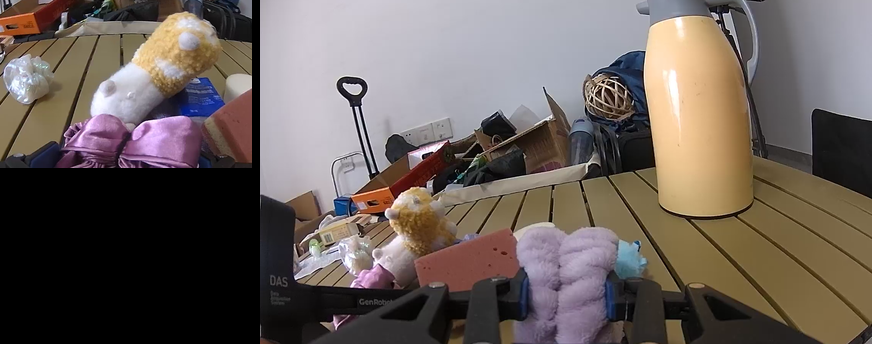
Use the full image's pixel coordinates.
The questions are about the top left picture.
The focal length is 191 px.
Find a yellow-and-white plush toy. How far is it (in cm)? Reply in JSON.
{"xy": [160, 69], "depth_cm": 15.3}
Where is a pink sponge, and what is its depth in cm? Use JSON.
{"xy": [250, 123], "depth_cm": 12.2}
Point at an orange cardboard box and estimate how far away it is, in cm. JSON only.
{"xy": [32, 16], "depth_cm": 48.3}
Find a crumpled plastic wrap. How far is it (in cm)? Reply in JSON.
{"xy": [27, 80], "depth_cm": 21.2}
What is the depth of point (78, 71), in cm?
31.5
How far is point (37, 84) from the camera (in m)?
0.222
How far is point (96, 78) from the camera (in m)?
0.292
